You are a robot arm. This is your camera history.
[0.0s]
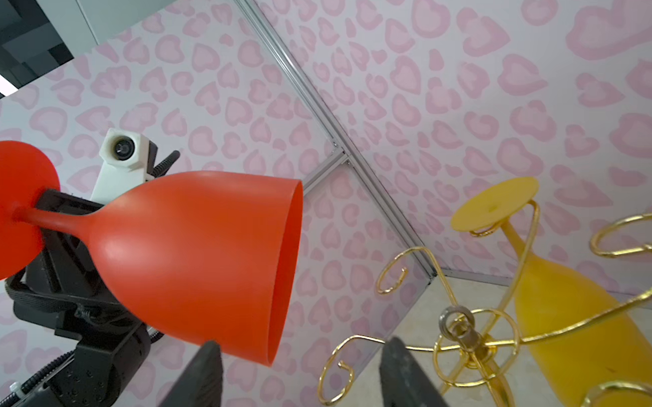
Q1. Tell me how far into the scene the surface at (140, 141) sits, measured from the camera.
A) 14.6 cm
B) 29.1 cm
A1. B)

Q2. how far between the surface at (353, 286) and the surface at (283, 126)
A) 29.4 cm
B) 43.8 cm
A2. B)

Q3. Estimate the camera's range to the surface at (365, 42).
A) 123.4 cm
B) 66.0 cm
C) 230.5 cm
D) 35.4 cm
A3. B)

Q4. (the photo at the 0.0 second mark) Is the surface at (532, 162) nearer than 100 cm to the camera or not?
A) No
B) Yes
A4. B)

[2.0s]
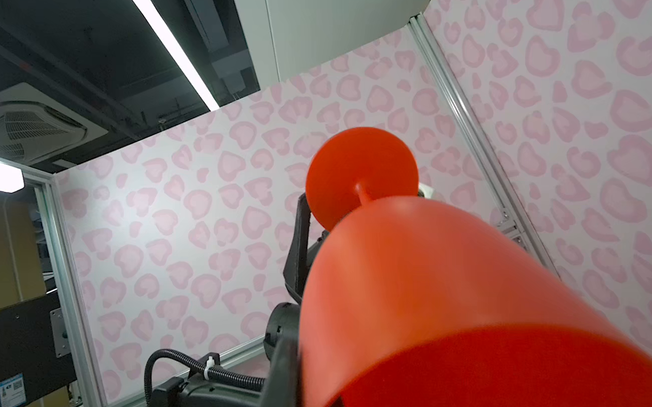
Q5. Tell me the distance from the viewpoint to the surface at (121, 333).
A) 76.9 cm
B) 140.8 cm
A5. A)

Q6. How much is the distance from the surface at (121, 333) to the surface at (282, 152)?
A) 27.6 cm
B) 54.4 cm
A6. B)

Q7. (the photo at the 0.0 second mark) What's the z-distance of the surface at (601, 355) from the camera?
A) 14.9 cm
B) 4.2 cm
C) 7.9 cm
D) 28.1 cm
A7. D)

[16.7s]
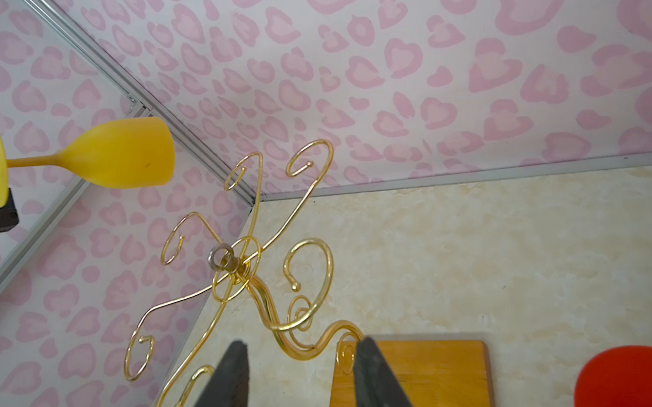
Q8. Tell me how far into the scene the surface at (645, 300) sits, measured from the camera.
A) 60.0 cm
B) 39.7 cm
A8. B)

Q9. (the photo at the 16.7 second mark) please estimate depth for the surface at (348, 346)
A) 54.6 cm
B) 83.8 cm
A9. A)

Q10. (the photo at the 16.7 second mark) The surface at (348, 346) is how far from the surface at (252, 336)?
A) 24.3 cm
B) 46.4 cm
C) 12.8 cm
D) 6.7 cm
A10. A)

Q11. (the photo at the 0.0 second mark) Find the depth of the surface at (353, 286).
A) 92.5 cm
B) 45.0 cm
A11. A)

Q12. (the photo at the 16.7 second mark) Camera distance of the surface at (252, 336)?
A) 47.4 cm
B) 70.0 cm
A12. B)

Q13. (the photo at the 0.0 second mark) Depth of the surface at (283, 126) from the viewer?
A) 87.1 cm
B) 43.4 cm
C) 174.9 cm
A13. A)

